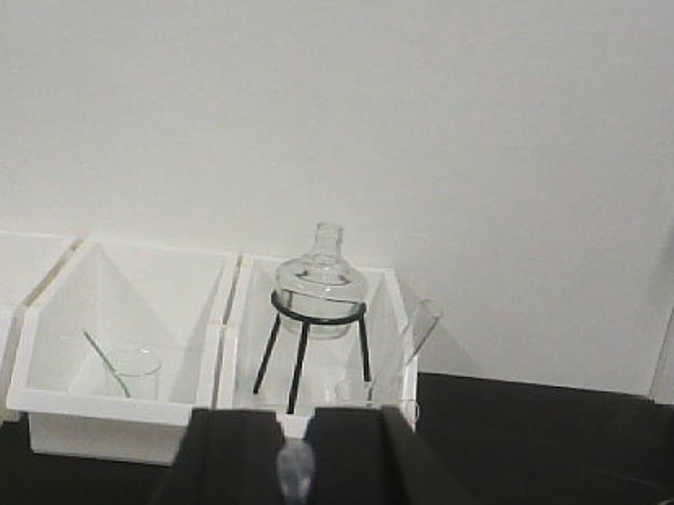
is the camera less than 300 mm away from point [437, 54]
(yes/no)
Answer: no
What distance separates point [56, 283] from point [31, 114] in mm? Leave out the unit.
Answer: 174
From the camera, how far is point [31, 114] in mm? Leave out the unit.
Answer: 735
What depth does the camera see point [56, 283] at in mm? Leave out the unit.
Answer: 669
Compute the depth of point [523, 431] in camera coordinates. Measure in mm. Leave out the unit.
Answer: 761
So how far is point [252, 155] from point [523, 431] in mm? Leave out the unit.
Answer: 363
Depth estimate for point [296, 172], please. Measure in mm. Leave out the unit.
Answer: 767
